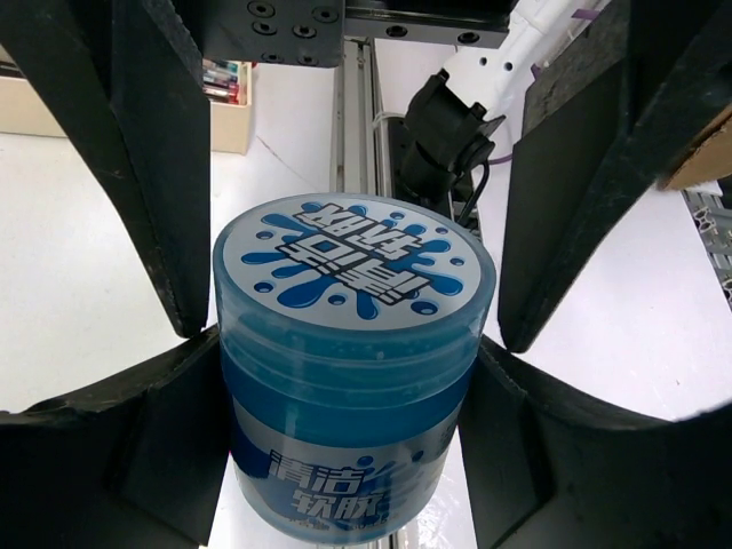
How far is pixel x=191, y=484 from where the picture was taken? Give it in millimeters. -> 102 millimeters
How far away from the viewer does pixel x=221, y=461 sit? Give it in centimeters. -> 12.3 centimeters
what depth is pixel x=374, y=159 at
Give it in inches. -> 22.0 inches
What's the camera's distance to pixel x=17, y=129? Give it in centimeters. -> 42.5 centimeters
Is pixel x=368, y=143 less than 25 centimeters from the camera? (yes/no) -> no
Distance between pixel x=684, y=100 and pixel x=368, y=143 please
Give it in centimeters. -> 51.3 centimeters
